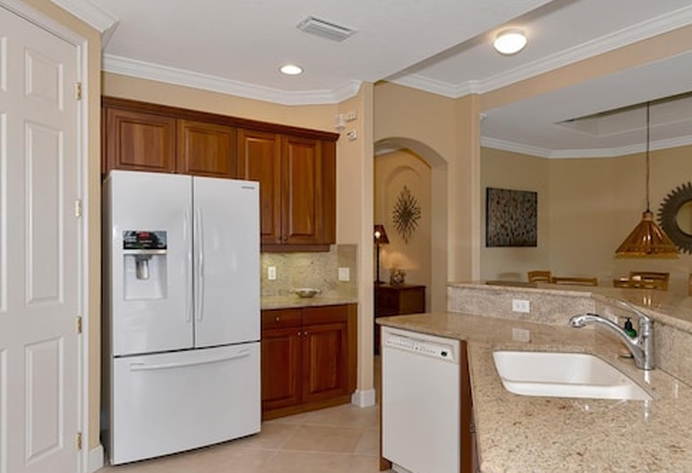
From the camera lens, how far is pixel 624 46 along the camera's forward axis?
3434 mm

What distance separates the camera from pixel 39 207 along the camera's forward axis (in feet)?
8.74

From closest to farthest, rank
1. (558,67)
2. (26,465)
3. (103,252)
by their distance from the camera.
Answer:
1. (26,465)
2. (103,252)
3. (558,67)

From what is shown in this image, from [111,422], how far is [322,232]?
2135 mm

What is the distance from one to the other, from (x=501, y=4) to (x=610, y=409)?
236 cm

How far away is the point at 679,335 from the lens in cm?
157

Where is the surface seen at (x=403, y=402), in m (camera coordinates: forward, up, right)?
(2.69, -0.90, 0.32)

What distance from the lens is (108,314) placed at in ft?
10.1

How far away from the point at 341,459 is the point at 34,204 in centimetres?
229

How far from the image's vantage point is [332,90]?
4475 millimetres

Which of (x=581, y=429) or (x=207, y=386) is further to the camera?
(x=207, y=386)

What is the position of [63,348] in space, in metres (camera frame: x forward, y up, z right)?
(2.81, -0.62, -1.57)

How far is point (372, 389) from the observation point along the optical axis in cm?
426

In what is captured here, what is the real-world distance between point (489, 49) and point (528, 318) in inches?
86.5

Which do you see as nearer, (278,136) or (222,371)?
(222,371)

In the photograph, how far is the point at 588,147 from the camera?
656 cm

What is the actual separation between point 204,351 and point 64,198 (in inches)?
48.8

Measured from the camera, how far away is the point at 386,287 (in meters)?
6.18

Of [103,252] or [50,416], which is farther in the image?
[103,252]

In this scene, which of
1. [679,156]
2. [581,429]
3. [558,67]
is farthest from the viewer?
[679,156]

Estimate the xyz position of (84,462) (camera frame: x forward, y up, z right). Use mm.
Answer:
(2929, -1306, -1508)

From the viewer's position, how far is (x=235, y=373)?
11.2 feet

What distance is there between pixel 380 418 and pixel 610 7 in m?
2.90
